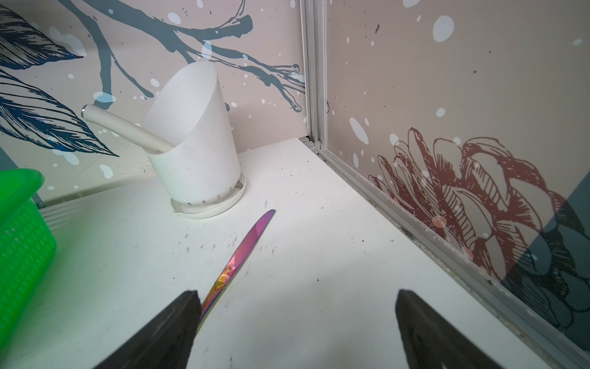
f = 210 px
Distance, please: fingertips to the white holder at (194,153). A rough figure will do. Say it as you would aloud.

twenty-two centimetres

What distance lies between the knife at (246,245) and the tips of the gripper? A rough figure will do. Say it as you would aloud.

eighteen centimetres

